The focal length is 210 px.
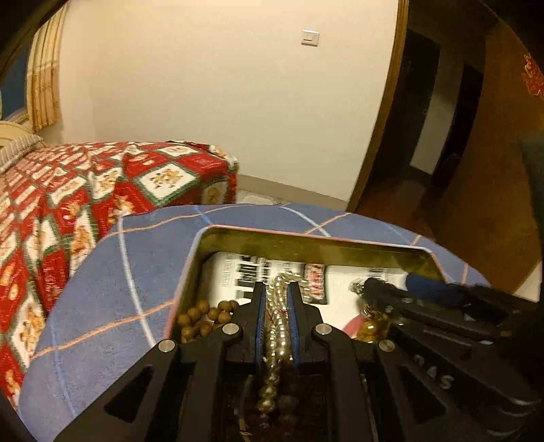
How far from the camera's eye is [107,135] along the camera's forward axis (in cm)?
126.6

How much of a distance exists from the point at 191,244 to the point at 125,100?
171.4 cm

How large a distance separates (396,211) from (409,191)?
66.9cm

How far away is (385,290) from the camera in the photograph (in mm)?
120

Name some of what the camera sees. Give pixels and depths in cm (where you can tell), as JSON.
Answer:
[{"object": "pearl strand", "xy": [277, 326]}, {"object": "printed paper", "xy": [235, 272], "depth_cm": 15.4}]

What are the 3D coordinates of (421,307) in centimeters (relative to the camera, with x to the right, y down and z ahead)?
(7.6, 3.8, 8.4)

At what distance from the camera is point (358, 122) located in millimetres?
964

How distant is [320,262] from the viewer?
0.165 meters

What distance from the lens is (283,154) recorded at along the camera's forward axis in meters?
1.192

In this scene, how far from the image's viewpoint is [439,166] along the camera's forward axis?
218.7 cm

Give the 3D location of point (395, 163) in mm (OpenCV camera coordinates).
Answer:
(1663, -977, 2402)

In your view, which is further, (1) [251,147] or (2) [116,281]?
(1) [251,147]

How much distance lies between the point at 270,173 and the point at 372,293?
4.068ft

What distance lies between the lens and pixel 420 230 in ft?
4.499

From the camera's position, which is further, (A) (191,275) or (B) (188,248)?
(B) (188,248)

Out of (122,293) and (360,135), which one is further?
(360,135)

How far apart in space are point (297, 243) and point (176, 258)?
102 millimetres

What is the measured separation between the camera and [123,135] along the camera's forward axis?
1.256 meters
